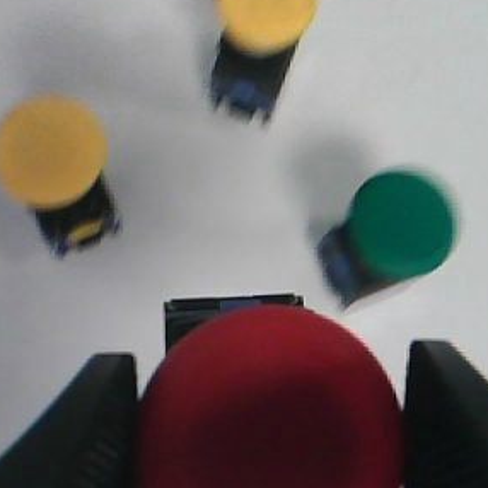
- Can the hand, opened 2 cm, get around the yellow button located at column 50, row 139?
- no
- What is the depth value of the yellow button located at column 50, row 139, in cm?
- Somewhere near 28.8 cm.
